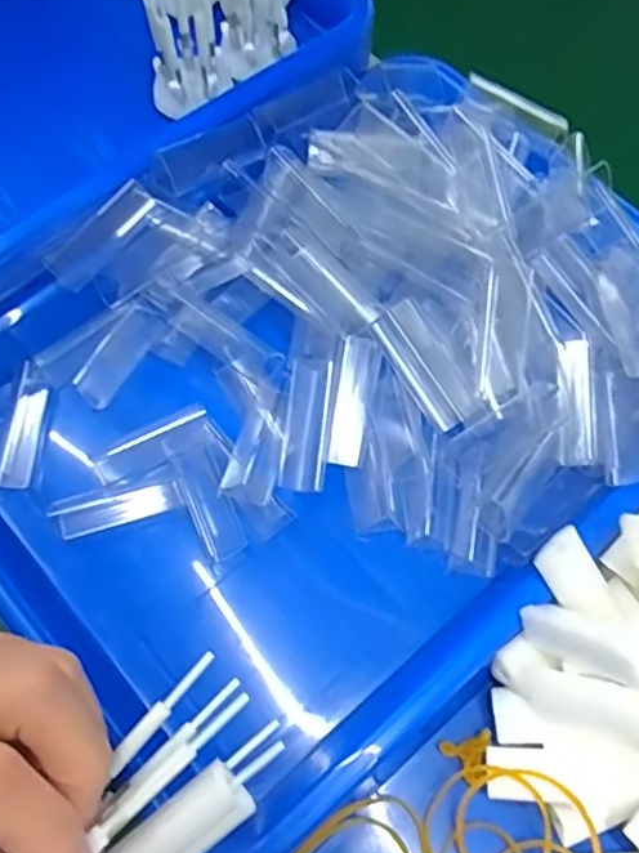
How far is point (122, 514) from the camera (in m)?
0.32
